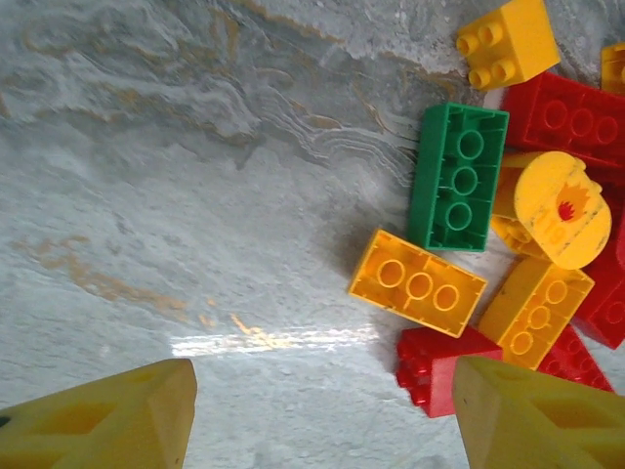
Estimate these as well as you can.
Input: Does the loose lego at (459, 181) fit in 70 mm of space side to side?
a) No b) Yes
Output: b
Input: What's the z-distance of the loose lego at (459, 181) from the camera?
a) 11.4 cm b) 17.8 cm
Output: b
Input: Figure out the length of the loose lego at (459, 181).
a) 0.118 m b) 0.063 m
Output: b
